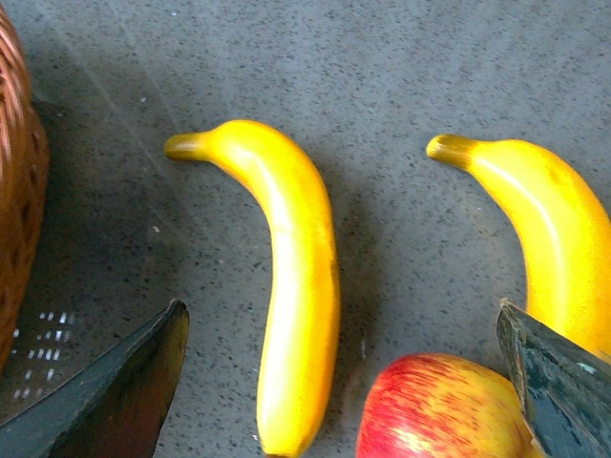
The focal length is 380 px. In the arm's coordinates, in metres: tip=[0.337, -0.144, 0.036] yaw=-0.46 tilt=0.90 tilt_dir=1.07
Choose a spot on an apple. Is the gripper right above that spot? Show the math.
Apple: at (435, 405)
Going straight down, the gripper lands at: (312, 343)
Offset right in the picture ≈ 0.043 m
Offset up in the picture ≈ -0.024 m
Picture right, in the arm's axes = (cos(yaw), sin(yaw)) = (cos(-0.46), sin(-0.46)) = (0.896, -0.444)
Picture up, in the arm's axes = (-sin(yaw), cos(yaw)) = (0.444, 0.896)
Move = offset right * picture right + offset up * picture up = 0.043 * (0.896, -0.444) + (-0.024) * (0.444, 0.896) = (0.028, -0.041) m
New position = tip + move = (0.337, -0.144) + (0.028, -0.041) = (0.365, -0.185) m
Distance to move = sqrt(0.028^2 + (-0.041)^2) = 0.050 m
Lined up (within 0.02 m)? 0.050 >= 0.02, so no
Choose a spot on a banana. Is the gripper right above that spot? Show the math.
Banana: at (258, 155)
Going straight down, the gripper lands at: (312, 343)
Offset right in the picture ≈ -0.030 m
Offset up in the picture ≈ 0.094 m
Picture right, in the arm's axes = (cos(yaw), sin(yaw)) = (cos(-0.46), sin(-0.46)) = (0.896, -0.444)
Picture up, in the arm's axes = (-sin(yaw), cos(yaw)) = (0.444, 0.896)
Move = offset right * picture right + offset up * picture up = -0.030 * (0.896, -0.444) + 0.094 * (0.444, 0.896) = (0.015, 0.098) m
New position = tip + move = (0.337, -0.144) + (0.015, 0.098) = (0.352, -0.046) m
Distance to move = sqrt(0.015^2 + 0.098^2) = 0.099 m
Lined up (within 0.02 m)? 0.099 >= 0.02, so no
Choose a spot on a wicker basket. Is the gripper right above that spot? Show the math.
Wicker basket: at (15, 212)
Going straight down, the gripper lands at: (312, 343)
Offset right in the picture ≈ -0.141 m
Offset up in the picture ≈ 0.054 m
Picture right, in the arm's axes = (cos(yaw), sin(yaw)) = (cos(-0.46), sin(-0.46)) = (0.896, -0.444)
Picture up, in the arm's axes = (-sin(yaw), cos(yaw)) = (0.444, 0.896)
Move = offset right * picture right + offset up * picture up = -0.141 * (0.896, -0.444) + 0.054 * (0.444, 0.896) = (-0.102, 0.111) m
New position = tip + move = (0.337, -0.144) + (-0.102, 0.111) = (0.235, -0.033) m
Distance to move = sqrt((-0.102)^2 + 0.111^2) = 0.151 m
Lined up (within 0.02 m)? 0.151 >= 0.02, so no
